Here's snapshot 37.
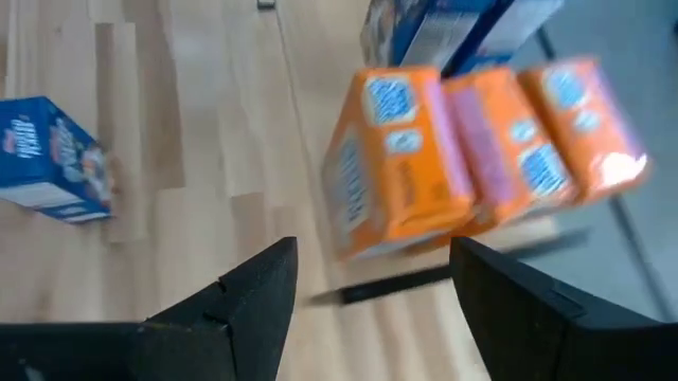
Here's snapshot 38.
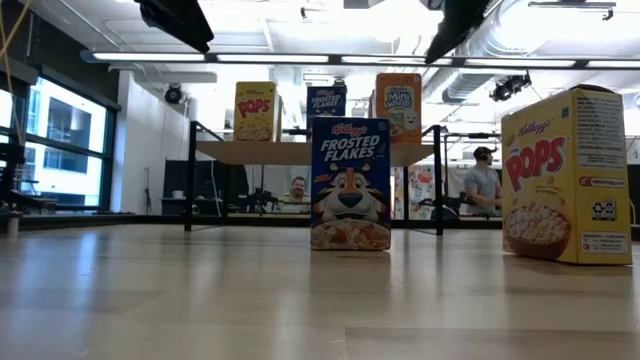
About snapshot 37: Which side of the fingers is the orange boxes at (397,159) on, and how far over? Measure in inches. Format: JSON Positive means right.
{"right_in": 0.4}
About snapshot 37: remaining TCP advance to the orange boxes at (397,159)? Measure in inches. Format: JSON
{"value_in": 1.6}
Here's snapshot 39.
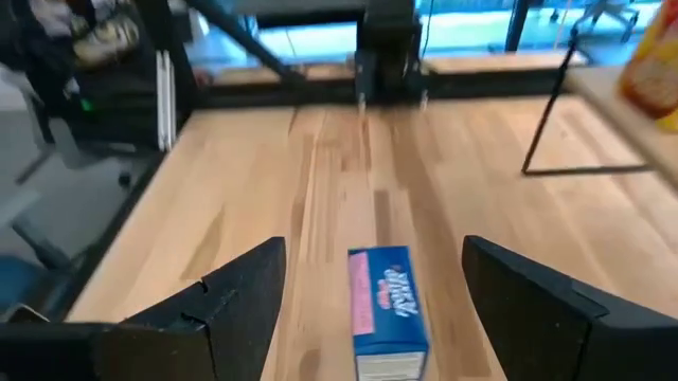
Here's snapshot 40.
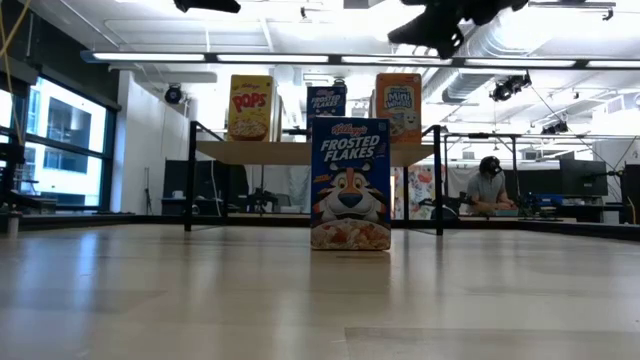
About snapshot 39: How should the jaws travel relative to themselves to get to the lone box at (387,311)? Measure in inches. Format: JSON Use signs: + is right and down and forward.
{"right_in": 0.5, "down_in": 3.2, "forward_in": 2.6}
